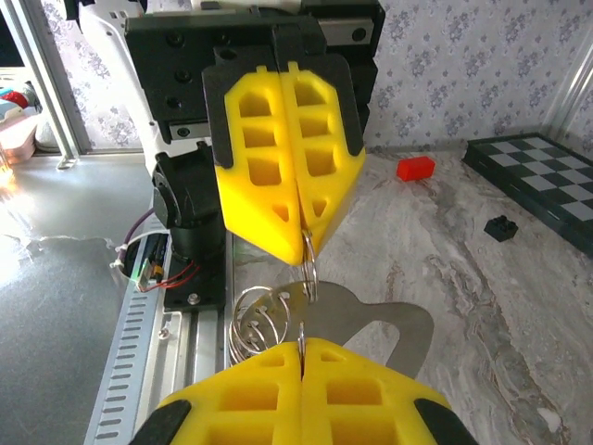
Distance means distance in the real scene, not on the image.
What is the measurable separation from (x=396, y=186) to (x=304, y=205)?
0.558m

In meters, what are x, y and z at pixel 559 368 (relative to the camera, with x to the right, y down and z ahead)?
(0.276, 0.154, 0.378)

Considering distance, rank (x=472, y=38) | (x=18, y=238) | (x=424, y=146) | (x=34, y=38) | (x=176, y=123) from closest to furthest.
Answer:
(x=176, y=123) < (x=18, y=238) < (x=34, y=38) < (x=472, y=38) < (x=424, y=146)

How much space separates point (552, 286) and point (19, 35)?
855mm

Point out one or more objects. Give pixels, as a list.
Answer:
- thin silvery wire keyring (260, 323)

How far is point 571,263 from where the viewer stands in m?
0.503

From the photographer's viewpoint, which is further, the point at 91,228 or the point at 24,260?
the point at 91,228

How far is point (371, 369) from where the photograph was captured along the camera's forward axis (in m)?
0.075

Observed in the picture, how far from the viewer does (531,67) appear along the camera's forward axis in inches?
28.84

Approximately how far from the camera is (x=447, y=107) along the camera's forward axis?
0.762 metres

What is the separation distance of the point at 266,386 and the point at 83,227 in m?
0.545

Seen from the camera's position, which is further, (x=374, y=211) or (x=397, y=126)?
(x=397, y=126)

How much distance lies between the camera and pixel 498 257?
508 millimetres

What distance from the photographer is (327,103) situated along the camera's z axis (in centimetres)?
12.4

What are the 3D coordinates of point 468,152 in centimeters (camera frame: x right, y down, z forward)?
(33.5, -13.8, 70.8)

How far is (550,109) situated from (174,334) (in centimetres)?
89.3

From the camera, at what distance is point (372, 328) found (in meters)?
0.410

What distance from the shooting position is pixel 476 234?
54.7cm
